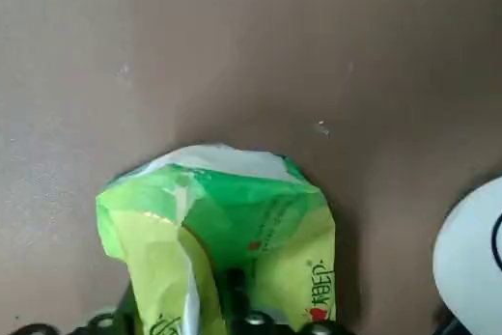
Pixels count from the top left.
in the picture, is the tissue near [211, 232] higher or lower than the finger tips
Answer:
higher
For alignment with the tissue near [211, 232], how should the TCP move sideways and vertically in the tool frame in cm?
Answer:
right by 0.8, then up by 3.1
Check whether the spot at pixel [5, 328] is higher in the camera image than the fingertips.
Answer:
no
